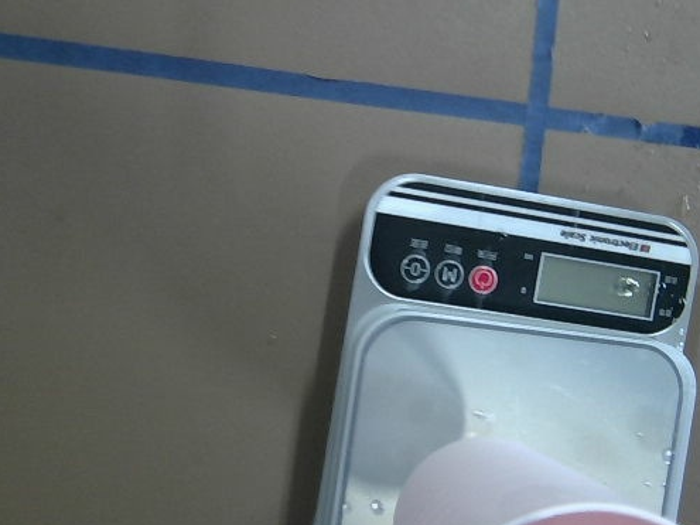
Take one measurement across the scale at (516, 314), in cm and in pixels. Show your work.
Real size ≈ 14.8 cm
Edge pixels: (336, 394), (687, 451)
Apparent size = √((687 - 336)² + (451 - 394)²) = 356 px
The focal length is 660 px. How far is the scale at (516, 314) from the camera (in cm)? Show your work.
Depth = focal length × real size / apparent size = 660 × 14.8 / 356 = 27.4 cm
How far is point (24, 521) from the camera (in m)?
0.274
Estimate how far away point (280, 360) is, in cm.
28.4
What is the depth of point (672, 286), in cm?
28.5
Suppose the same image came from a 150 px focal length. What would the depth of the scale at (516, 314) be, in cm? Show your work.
Depth = focal length × real size / apparent size = 150 × 14.8 / 356 = 6.2 cm
